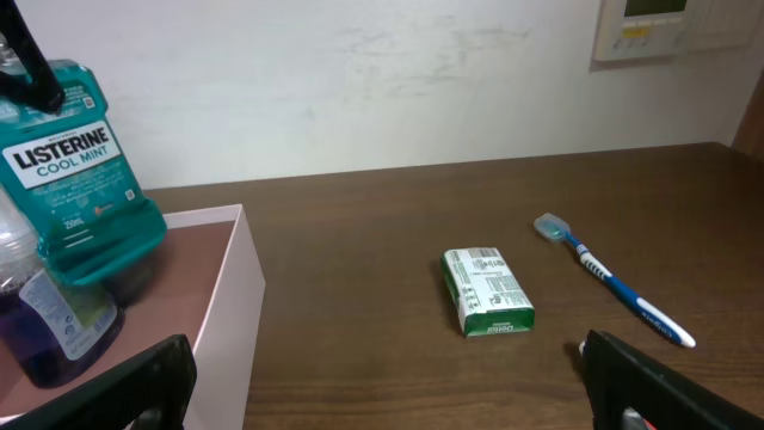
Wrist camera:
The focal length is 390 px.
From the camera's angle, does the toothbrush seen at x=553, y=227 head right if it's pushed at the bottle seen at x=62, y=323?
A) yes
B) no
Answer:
B
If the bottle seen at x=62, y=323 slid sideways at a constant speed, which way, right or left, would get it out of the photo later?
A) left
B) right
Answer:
B
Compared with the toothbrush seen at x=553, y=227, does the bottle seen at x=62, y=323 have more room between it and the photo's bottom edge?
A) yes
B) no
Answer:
B
